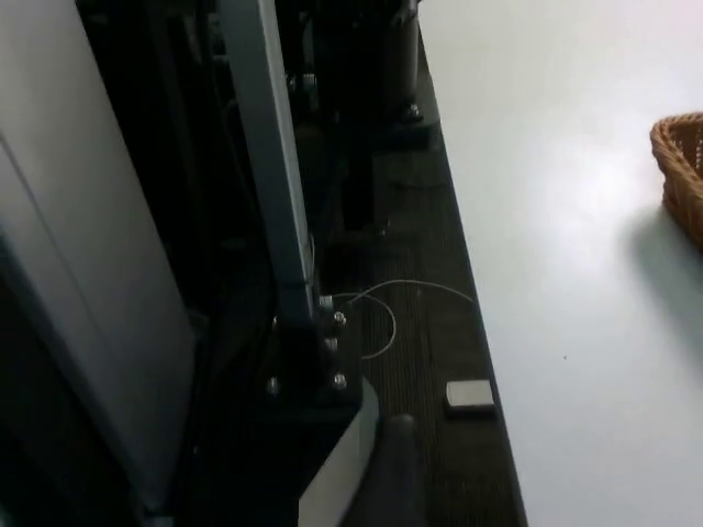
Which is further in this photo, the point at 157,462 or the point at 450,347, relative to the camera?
the point at 450,347

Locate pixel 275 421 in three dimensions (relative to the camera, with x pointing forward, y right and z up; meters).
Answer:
(0.402, -0.045, -0.083)

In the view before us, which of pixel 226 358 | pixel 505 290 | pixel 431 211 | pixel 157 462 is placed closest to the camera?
pixel 157 462

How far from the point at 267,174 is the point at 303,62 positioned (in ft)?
0.905

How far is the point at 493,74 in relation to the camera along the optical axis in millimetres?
783

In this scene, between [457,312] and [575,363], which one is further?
[457,312]

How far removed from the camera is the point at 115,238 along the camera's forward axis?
0.375m

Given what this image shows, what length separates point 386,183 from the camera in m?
1.853

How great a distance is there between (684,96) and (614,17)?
0.198m

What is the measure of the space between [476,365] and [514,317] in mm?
903

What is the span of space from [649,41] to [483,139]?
0.299 meters

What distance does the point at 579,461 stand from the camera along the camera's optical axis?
1.418ft

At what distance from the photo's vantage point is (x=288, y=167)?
0.323 m

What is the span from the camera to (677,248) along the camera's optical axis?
568 millimetres

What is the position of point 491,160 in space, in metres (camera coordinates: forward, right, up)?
(0.665, 0.140, 0.121)

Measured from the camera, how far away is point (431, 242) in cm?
167.8

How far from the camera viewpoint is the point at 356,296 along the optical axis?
1.556 m

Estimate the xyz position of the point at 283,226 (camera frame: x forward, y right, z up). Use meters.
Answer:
(0.343, -0.034, 0.029)

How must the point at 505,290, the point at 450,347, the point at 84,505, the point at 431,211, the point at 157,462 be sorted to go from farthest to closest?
1. the point at 431,211
2. the point at 450,347
3. the point at 505,290
4. the point at 157,462
5. the point at 84,505

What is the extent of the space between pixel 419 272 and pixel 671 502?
1202 mm

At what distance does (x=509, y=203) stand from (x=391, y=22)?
19.5 centimetres

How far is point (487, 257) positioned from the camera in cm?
56.9

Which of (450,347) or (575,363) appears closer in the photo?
(575,363)
